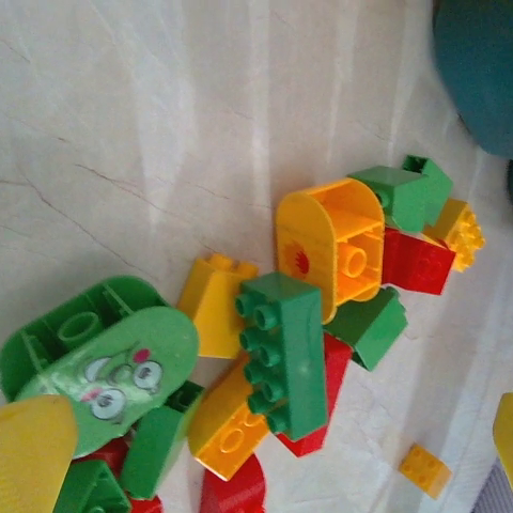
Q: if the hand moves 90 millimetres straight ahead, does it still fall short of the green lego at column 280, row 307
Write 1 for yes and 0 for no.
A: 0
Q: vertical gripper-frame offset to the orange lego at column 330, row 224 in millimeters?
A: up by 11
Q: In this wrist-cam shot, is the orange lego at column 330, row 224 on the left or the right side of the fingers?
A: right
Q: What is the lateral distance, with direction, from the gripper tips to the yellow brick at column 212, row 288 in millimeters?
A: left by 28
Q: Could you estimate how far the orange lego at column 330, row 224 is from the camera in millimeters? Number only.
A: 167
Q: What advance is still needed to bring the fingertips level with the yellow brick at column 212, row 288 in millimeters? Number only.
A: 80
